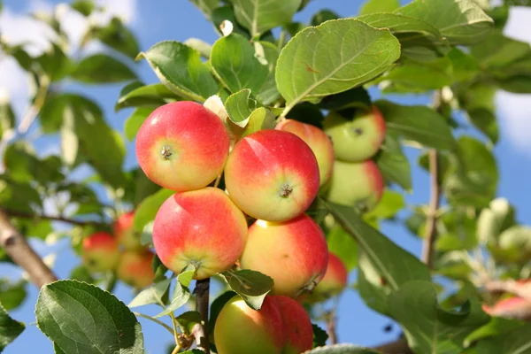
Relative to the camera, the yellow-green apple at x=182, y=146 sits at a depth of 46 cm.
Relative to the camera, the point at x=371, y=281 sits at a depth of 59 cm.
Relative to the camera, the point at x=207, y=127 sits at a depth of 47 cm.
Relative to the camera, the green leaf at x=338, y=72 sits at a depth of 49 cm.
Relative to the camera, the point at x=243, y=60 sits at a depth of 52 cm.
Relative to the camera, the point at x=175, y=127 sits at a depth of 46 cm.
